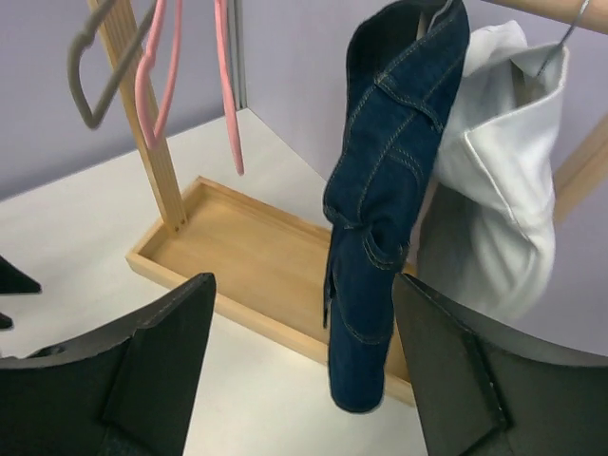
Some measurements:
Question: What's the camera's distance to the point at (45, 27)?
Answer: 25.4 inches.

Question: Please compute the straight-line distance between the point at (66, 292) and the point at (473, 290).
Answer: 27.3 inches.

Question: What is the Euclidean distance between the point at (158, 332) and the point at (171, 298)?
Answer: 0.8 inches.

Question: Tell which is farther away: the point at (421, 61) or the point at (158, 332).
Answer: The point at (421, 61).

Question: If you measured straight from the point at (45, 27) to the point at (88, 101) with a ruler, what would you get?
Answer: 6.2 inches.

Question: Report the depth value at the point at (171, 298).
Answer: 4.4 inches.

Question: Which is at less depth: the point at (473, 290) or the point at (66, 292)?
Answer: The point at (473, 290).

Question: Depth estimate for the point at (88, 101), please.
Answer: 30.7 inches.

